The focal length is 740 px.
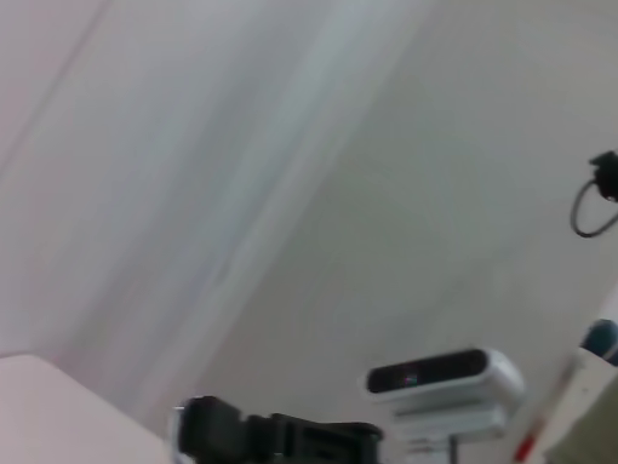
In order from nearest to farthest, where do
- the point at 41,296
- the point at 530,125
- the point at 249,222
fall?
1. the point at 41,296
2. the point at 249,222
3. the point at 530,125

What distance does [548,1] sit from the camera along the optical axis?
1535mm

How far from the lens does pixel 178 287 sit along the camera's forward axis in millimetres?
1106

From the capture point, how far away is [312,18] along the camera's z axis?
3.165ft

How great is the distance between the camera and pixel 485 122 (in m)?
1.559

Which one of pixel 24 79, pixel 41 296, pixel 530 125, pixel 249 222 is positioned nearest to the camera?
pixel 24 79

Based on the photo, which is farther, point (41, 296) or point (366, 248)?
point (366, 248)

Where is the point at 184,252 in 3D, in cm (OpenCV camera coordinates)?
(-17.3, 2.9, 103.9)

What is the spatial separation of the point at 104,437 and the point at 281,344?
0.869 m

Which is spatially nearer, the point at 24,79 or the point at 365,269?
the point at 24,79

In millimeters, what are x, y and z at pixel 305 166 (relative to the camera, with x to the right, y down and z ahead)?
(-6, -123, 1383)

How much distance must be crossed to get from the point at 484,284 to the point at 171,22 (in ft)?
3.565

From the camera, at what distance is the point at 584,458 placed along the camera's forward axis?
0.939m

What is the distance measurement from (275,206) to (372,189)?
30.9 centimetres

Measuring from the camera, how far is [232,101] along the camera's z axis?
0.879m

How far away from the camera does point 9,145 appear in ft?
1.804

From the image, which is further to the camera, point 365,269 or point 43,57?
point 365,269

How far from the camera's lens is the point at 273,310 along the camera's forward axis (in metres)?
1.581

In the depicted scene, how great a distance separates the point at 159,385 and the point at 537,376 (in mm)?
797

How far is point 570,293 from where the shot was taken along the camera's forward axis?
157.7 cm

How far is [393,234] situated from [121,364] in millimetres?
699

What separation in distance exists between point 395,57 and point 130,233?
87.5 cm

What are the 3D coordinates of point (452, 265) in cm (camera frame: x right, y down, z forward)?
(30.8, 7.3, 157.5)
